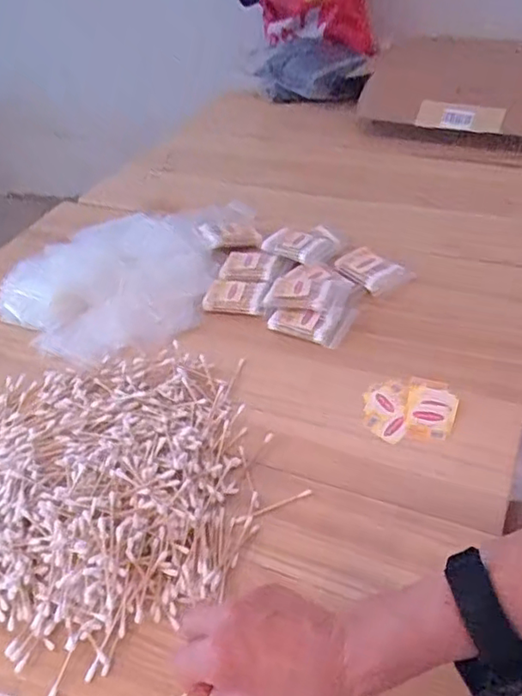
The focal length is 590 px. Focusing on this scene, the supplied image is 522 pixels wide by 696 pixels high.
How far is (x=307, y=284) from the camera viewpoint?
2.285ft

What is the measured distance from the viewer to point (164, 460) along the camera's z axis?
52.7 centimetres

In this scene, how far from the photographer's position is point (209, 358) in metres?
0.65

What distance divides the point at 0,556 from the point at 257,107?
964 mm

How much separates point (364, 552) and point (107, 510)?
0.696 feet

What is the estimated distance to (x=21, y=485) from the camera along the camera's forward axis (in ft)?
1.73

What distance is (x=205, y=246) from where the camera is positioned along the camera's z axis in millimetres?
788

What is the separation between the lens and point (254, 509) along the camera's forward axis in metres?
0.51

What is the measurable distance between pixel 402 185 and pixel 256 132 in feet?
1.28

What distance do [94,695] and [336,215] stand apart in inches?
27.55

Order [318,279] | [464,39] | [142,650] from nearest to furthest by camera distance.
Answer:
[142,650] < [318,279] < [464,39]

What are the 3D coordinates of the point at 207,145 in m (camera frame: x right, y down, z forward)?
(-0.110, -0.419, 1.243)

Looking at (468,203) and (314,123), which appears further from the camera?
(314,123)

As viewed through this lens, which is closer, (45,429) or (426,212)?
(45,429)

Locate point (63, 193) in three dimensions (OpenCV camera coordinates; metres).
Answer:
(-0.796, -0.622, 2.445)

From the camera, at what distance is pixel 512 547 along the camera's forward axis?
1.022 feet

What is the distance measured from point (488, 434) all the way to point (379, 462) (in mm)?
107

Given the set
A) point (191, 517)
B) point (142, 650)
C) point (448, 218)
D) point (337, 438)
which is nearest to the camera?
point (142, 650)

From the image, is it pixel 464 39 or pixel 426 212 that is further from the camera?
pixel 464 39

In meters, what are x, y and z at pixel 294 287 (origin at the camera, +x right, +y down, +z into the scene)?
(0.040, -0.070, 0.694)

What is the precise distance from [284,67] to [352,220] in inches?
19.85

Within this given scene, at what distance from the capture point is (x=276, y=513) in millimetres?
505

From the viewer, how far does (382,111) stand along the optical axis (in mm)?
1207
